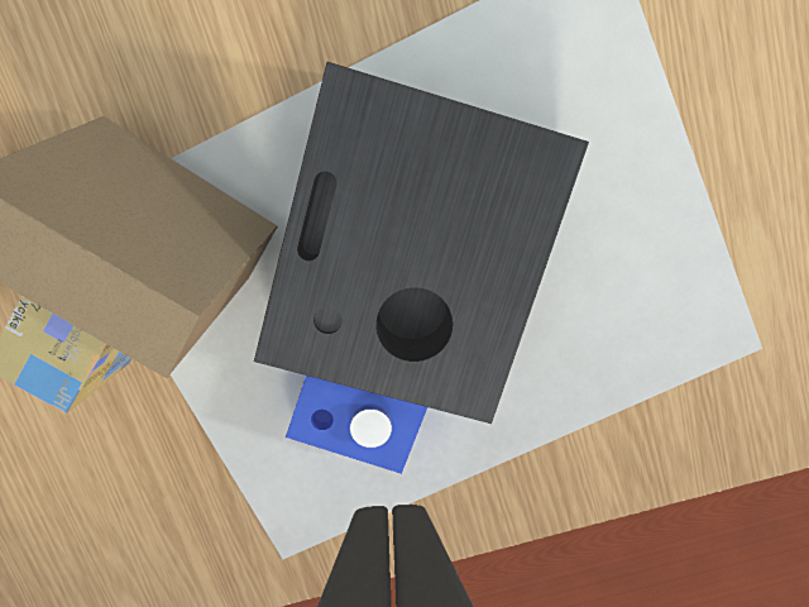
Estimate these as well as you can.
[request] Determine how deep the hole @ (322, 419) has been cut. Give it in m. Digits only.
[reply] 0.011
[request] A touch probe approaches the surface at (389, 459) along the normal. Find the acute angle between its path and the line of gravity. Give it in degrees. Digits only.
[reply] 0
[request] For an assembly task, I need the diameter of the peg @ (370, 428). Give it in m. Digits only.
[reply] 0.023
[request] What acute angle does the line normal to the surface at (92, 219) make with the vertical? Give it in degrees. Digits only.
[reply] 71
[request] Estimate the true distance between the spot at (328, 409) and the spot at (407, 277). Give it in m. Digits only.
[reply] 0.099
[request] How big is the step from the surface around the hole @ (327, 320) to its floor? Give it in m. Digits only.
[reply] 0.003
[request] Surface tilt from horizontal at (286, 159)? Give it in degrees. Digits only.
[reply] 0
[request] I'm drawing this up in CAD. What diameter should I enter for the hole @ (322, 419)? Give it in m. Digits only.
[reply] 0.013
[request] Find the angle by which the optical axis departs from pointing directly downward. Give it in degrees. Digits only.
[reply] 14
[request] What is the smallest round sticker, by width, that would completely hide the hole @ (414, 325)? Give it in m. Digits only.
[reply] 0.038
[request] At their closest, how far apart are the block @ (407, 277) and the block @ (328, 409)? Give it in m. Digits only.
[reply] 0.007
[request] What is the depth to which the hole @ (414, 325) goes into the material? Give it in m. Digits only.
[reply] 0.039
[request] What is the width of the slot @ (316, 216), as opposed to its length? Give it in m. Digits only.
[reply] 0.011
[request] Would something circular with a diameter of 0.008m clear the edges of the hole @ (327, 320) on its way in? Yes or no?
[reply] Yes
